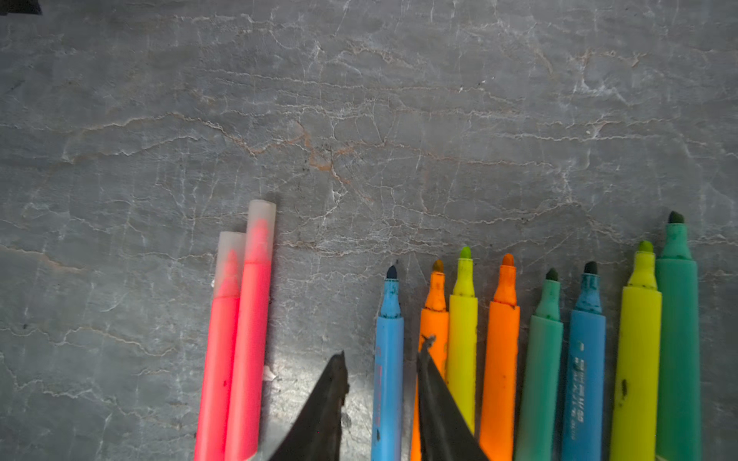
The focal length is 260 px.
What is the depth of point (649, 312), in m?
0.133
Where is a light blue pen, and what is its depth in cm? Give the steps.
Pixel: (389, 383)
Edge pixels: (374, 362), (403, 363)
Span in the image = sqrt((403 - 374)^2 + (363 - 362)^2) = 29 px
Physical span ≈ 1.5 cm
Distance from the camera = focal length * physical span / span in the image = 260 * 1.5 / 29 = 13.4 cm
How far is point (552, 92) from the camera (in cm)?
17.1
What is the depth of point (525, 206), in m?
0.159
